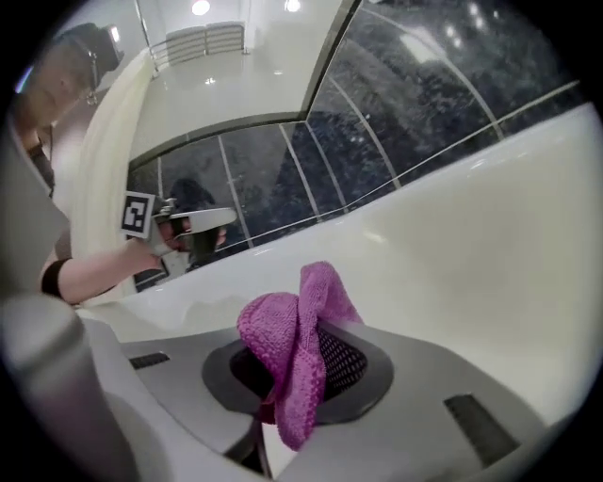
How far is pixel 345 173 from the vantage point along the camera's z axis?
0.424 metres

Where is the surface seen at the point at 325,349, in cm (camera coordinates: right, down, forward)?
(1.5, 6.8, 7.8)

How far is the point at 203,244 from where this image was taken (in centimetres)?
22.7

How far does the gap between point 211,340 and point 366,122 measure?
460 mm

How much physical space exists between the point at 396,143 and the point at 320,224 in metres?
0.302

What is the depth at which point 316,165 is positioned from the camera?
47.1 centimetres

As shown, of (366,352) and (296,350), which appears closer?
(366,352)

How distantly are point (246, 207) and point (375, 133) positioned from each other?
1.298 feet

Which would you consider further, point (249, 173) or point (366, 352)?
point (249, 173)

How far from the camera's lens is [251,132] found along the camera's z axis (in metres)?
0.418

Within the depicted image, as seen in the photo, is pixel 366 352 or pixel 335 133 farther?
pixel 335 133

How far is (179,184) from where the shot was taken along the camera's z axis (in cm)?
34.4

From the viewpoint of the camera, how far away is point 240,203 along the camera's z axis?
39.4cm

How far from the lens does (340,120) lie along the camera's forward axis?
1.101ft

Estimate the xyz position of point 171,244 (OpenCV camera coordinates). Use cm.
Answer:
(-21.6, 0.1, 19.0)

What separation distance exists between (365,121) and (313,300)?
416 millimetres

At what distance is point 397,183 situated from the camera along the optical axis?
0.280 metres

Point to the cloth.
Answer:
[291, 358]

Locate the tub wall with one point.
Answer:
(471, 244)
